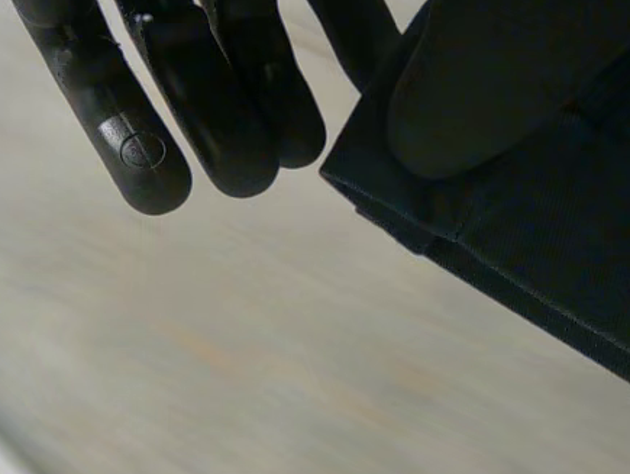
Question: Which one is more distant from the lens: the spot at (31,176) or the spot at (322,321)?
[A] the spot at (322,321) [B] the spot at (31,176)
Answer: [B] the spot at (31,176)

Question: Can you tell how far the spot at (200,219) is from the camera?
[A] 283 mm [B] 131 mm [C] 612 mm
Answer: [C] 612 mm

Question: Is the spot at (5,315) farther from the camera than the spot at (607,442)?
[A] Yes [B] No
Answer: [A] Yes

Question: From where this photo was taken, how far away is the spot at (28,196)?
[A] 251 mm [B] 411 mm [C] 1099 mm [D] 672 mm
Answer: [D] 672 mm

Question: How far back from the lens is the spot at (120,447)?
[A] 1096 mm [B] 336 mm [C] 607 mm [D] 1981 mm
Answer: [C] 607 mm

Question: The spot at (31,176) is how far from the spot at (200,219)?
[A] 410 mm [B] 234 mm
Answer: [B] 234 mm

